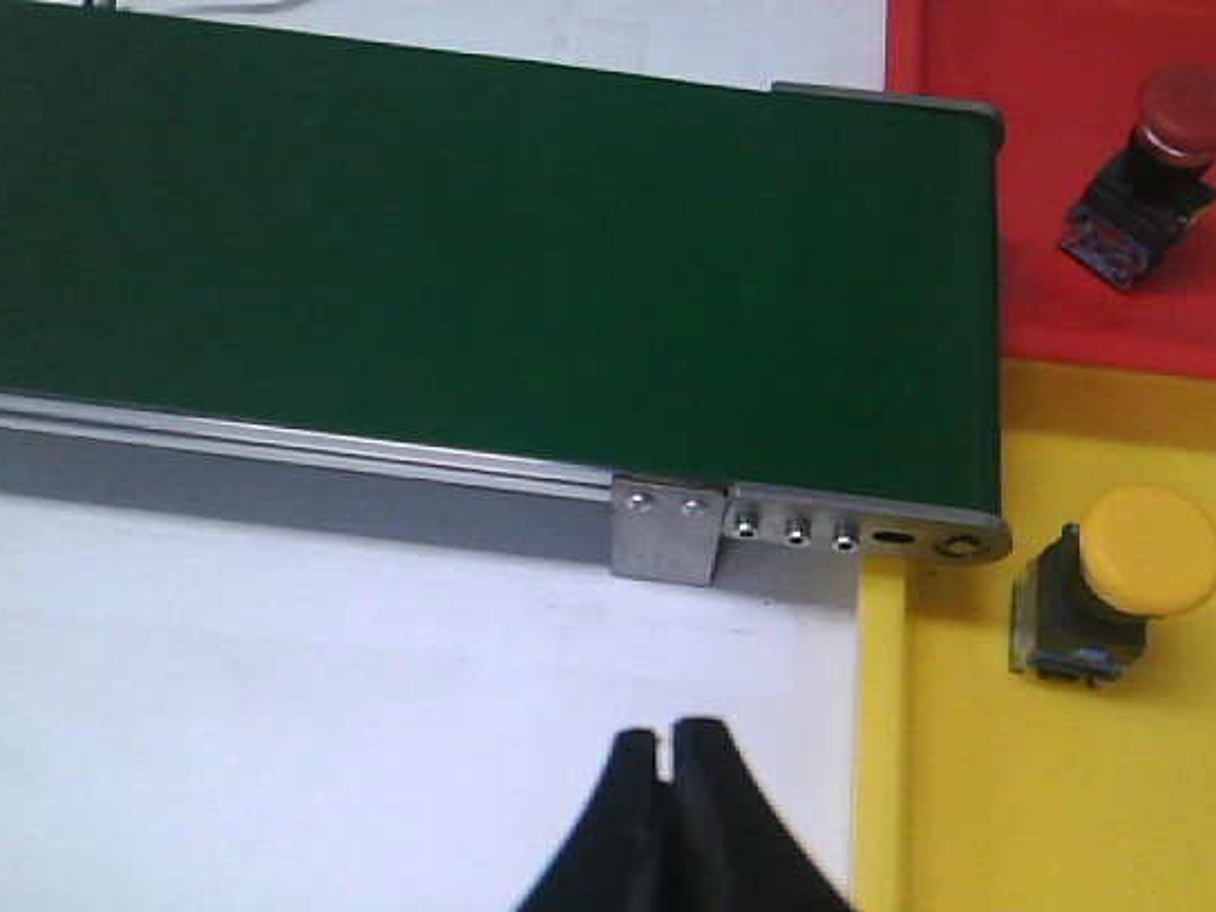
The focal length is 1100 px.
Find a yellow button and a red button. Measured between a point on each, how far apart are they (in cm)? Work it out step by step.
Yellow button: pixel (1152, 553), depth ≈ 29.6 cm
Red button: pixel (1197, 106), depth ≈ 36.6 cm
Offset in the image plane ≈ 15.1 cm
Depth offset = 36.6 - 29.6 = 7.0 cm
Total distance = √(offset in the image plane² + depth offset²) = √(15.1² + 7.0²) = 16.6 cm
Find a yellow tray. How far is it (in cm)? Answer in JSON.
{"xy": [1132, 866], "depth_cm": 33.2}
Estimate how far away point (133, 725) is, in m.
0.341
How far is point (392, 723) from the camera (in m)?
0.345
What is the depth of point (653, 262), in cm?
34.2
